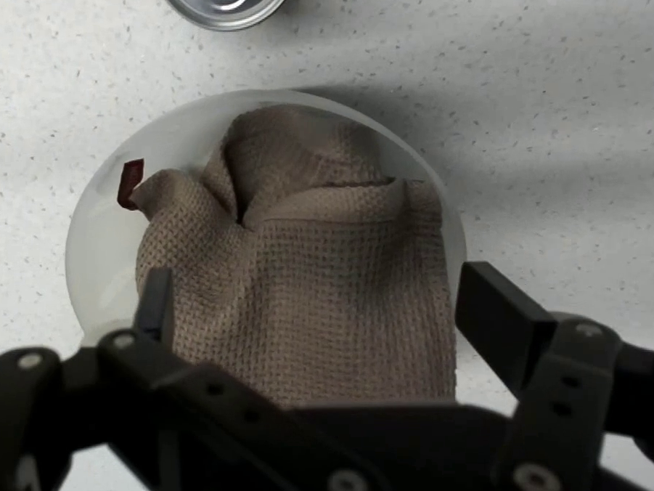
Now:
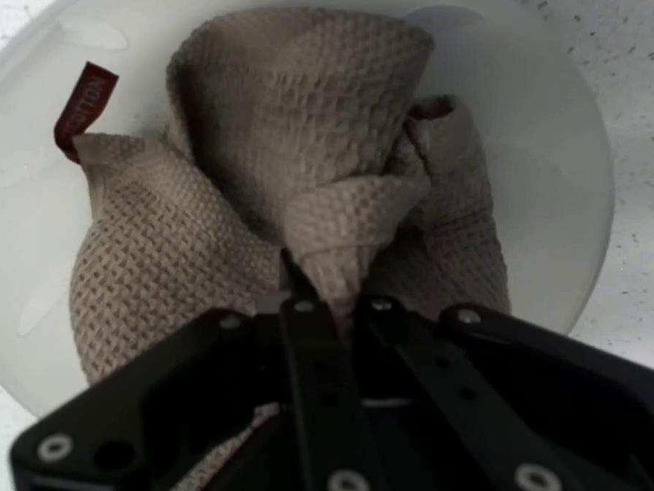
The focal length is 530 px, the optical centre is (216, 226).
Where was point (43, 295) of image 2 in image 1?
[115, 285]
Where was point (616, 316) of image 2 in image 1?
hidden
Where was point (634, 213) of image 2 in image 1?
[530, 255]
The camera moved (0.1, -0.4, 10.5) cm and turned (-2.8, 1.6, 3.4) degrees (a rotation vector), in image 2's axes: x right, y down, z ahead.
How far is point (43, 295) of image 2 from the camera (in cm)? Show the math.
In image 1: (115, 285)
Lens distortion: small
Corrected for the turn = (115, 285) rotated by (2.8, -1.6, -3.4) degrees = (103, 265)
Shift in x = 103 - 43 = 60 px
Pixels from centre = 103 - 216 = -113 px
Depth = (focal length * move right - pixels from centre * move ahead) / shift = (530 * 0.1 - (-113) * 10.5) / 60 = (53 - (-1186.5)) / 60 = 1239.5 / 60 = 20.7 cm
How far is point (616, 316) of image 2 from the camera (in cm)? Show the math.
In image 1: hidden, so can't triangulate
Depth by eye ≈ 28.3 cm
